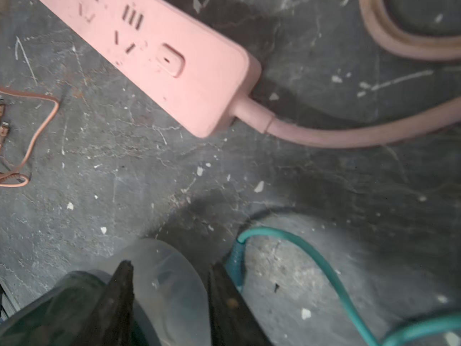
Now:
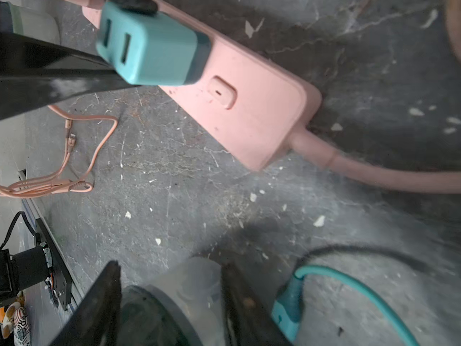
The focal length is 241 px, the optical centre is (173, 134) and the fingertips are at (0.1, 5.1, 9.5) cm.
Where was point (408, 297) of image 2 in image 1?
[330, 244]
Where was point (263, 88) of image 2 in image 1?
[209, 55]
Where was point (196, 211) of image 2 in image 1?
[144, 192]
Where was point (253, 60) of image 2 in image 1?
[200, 26]
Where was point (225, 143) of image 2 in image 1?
[173, 112]
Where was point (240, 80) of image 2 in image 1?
[187, 47]
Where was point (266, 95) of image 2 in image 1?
[212, 62]
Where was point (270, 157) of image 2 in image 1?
[216, 124]
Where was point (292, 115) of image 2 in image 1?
[236, 80]
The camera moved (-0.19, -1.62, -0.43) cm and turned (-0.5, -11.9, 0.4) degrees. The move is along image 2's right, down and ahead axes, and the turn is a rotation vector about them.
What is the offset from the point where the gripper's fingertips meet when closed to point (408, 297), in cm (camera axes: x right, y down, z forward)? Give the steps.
Match in image 1: (330, 244)
Lens distortion: small, but non-square pixels can throw off triangulation
Depth ≈ 10.1 cm
Right of the camera ≈ 9.9 cm
Down from the camera ≈ 6.3 cm
From the fingertips = (right, down, depth) − fingertips = (9.9, 6.3, 10.1) − (0.1, 5.1, 9.5) = (9.8, 1.2, 0.6) cm
If I closed now, would that point be between the fingertips? no
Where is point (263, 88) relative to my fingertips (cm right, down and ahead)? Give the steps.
Match in image 1: (209, 55)
Lens distortion: small
Corrected for the turn = (209, 55) rotated by (0.5, 11.9, -0.4) degrees = (262, 48)
Disparity in y = 48 − 88 = -40 px
Pixels from centre = 48 − 134 = -86 px
Depth = (focal length × move down − pixels from centre × move ahead) / disparity = (241 × (-1.62) − (-86) × (-0.43)) / (-40) = (-390.42 − 36.98) / (-40) = -427.4 / (-40) = 10.7 cm
Right of the camera = (x − centre x) × depth / focal length = (263 − 173) × 10.7 / 241 = 4.0 cm
Down from the camera = (y − centre y) × depth / focal length = (88 − 134) × 10.7 / 241 = -2.0 cm
From the fingertips = (right, down, depth) − fingertips = (4.0, -2.0, 10.7) − (0.1, 5.1, 9.5) = (3.9, -7.1, 1.2) cm
If I closed now, would that point be between the fingertips? no
